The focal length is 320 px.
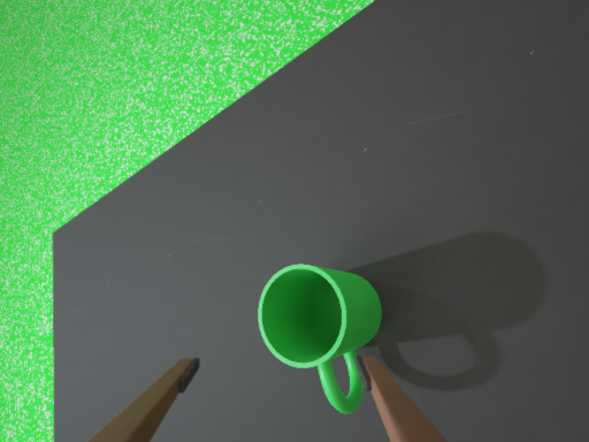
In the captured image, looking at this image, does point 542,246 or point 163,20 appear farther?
point 163,20

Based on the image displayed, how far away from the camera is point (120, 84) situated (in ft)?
5.76

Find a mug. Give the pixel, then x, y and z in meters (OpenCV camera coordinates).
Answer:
[315, 324], at (0.020, 0.095, 0.300)

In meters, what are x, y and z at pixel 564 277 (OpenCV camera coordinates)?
(0.186, 0.039, 0.224)

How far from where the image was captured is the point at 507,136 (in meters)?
0.26

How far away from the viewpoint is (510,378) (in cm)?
22.7

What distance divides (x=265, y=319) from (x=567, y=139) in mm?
259

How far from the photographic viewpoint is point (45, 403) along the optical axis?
1.50 m

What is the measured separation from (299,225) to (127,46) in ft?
6.54

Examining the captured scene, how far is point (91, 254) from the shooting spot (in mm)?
503

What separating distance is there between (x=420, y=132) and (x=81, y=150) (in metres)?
2.04

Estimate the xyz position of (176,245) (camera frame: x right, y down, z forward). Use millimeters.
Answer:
(-151, 32, 416)

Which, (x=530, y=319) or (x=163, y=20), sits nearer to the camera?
(x=530, y=319)

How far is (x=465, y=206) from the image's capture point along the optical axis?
0.26m

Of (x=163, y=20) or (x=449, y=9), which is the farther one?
(x=163, y=20)

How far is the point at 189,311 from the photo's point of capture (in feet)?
1.26

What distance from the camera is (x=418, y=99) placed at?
11.82 inches

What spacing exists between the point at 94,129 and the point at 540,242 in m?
2.08
